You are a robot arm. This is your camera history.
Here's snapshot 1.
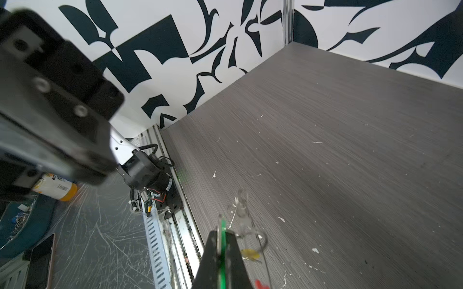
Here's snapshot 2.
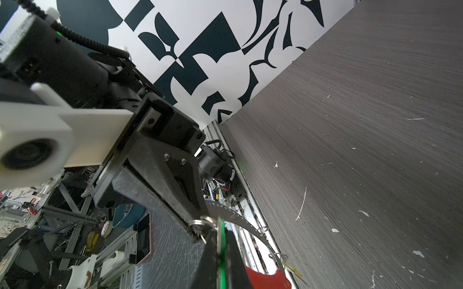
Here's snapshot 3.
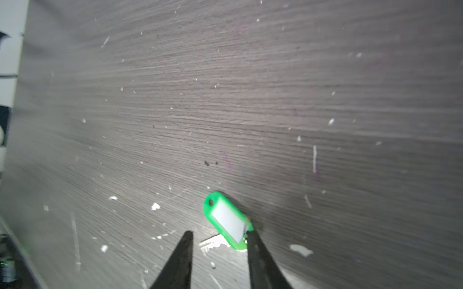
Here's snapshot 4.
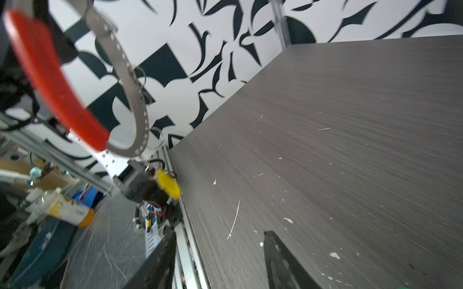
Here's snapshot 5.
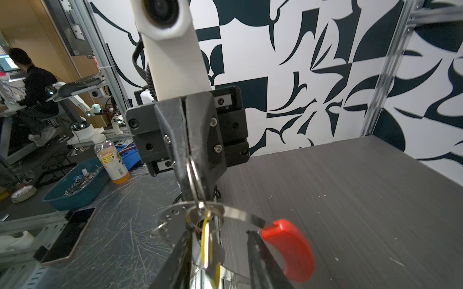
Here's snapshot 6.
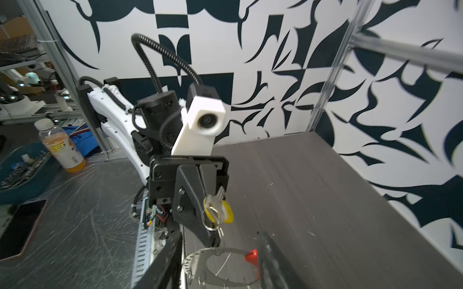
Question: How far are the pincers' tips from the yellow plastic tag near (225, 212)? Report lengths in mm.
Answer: 71

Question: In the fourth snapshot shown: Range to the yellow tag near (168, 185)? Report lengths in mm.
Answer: 440

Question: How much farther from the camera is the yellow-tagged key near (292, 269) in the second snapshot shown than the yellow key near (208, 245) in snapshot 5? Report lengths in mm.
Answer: 240

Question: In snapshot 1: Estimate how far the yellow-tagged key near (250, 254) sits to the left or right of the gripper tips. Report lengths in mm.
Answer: 64 to the right

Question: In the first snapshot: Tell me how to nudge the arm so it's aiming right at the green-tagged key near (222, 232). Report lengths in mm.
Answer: 2 to the right / 7 up

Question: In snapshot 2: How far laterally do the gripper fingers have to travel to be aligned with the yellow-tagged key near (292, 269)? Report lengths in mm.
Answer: 140 to the right

